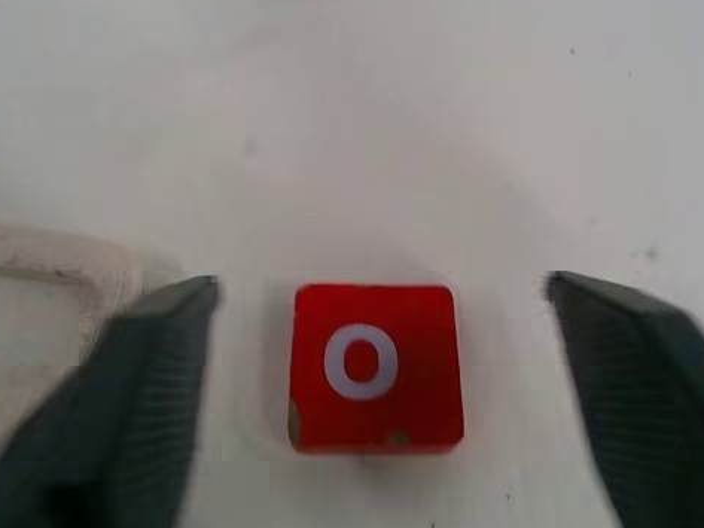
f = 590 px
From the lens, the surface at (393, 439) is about 11.3 centimetres away.
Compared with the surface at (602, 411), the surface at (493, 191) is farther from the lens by 6.3 centimetres.
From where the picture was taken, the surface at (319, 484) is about 11.5 centimetres away.
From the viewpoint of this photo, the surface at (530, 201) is 14.3 centimetres away.
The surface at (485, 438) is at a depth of 11.7 centimetres.
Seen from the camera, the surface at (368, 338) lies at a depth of 12.0 centimetres.
